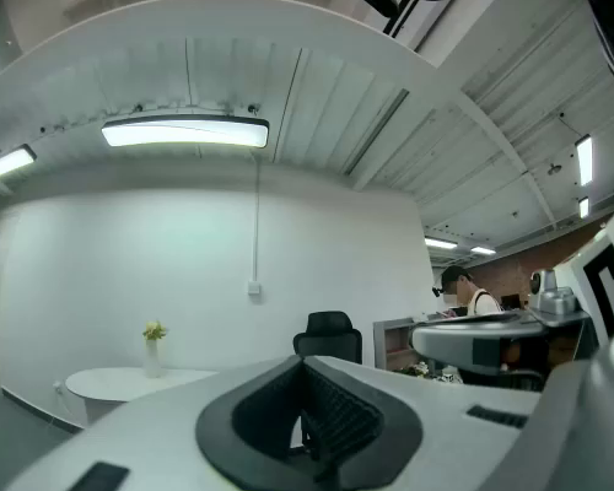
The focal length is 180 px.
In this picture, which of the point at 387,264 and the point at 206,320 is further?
the point at 387,264

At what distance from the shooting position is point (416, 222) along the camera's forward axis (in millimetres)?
2207

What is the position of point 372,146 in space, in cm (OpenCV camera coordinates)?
(66.3, -101.6, 174.9)

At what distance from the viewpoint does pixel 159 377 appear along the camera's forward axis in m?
0.71

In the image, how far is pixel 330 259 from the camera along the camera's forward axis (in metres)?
1.59

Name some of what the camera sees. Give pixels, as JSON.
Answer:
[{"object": "table", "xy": [138, 383]}]

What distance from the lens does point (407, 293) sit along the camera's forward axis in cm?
171.9

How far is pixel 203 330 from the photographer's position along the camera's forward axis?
1074 millimetres

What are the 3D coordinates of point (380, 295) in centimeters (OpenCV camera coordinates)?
(68.2, 45.1, 160.9)

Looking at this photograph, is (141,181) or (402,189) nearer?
(141,181)

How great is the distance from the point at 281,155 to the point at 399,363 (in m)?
2.26

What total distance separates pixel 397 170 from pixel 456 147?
719 millimetres

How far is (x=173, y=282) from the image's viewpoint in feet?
3.72

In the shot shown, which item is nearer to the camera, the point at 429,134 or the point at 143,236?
the point at 143,236

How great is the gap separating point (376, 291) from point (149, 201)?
2.18 meters

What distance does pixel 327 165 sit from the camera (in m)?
1.98

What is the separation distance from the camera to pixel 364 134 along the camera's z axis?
162.5cm

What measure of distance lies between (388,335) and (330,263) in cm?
81.7
